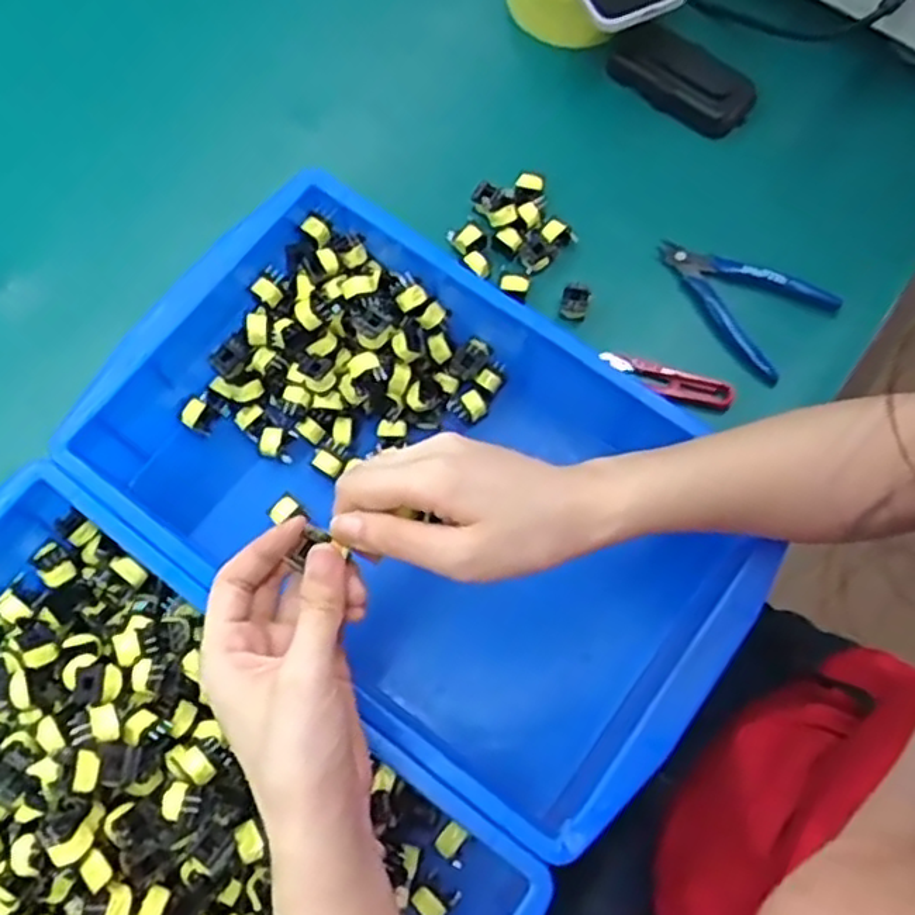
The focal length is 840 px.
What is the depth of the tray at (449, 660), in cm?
50.7
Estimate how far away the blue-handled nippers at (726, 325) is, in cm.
59.1
